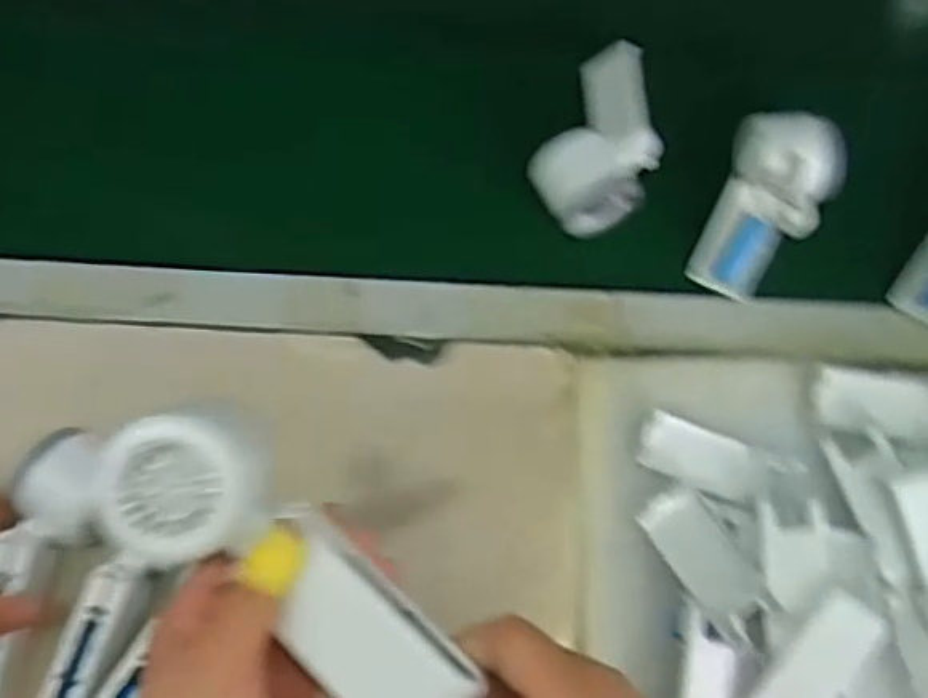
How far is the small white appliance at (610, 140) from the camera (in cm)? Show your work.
Opposite edges: (641, 49), (552, 215)
Real span ≈ 13.8 cm
Apparent span = √((641 − 552)² + (215 − 49)²) = 188 px
Focal length ≈ 920 px
Depth = focal length × real span ÷ apparent span = 920 × 13.8 ÷ 188 = 67.5 cm
